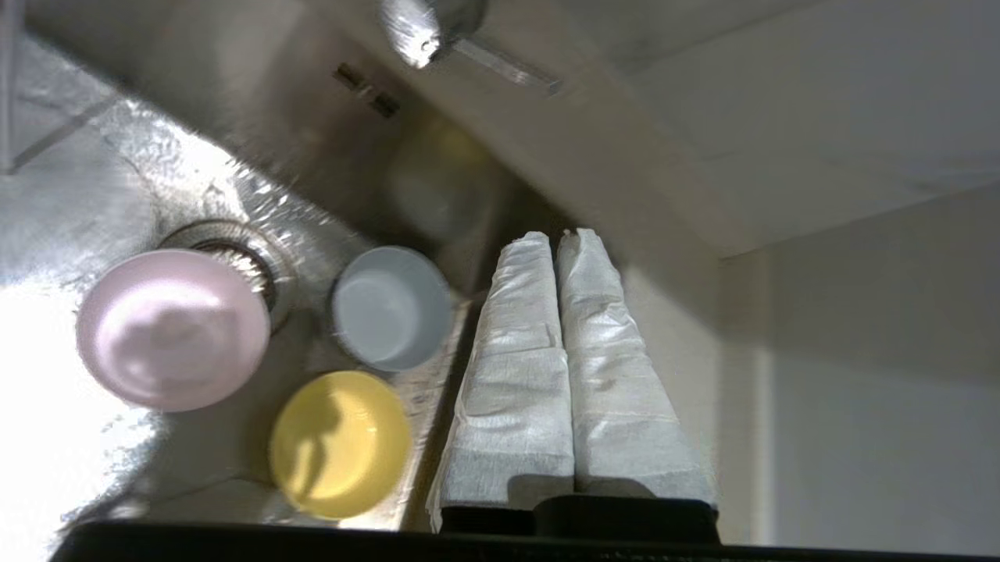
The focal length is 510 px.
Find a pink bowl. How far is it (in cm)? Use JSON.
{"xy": [173, 328], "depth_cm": 40.8}
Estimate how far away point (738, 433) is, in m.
0.496
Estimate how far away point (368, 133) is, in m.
0.404
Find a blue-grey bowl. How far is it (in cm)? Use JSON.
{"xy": [391, 307], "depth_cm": 54.0}
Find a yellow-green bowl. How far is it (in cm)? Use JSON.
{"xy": [341, 444], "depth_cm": 46.7}
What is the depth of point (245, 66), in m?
0.377
